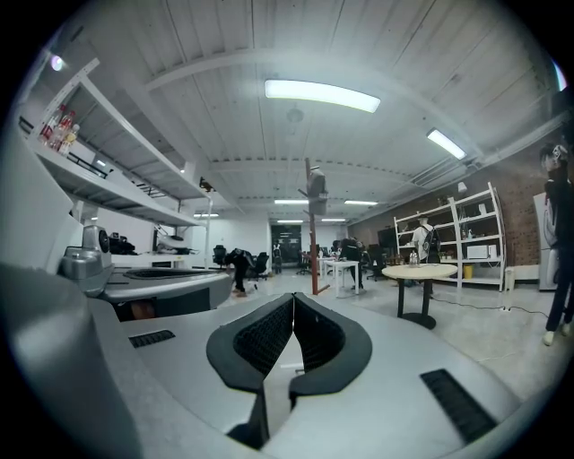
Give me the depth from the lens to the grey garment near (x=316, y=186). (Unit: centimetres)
The depth is 59.4 cm.

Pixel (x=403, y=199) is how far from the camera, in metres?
Pixel (x=403, y=199) sits about 3.107 m away.

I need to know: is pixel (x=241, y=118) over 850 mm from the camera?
yep

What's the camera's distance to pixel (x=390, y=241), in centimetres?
340.9 cm from the camera.

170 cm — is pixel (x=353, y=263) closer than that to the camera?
nope

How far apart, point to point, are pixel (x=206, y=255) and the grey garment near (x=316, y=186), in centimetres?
~139.6 cm

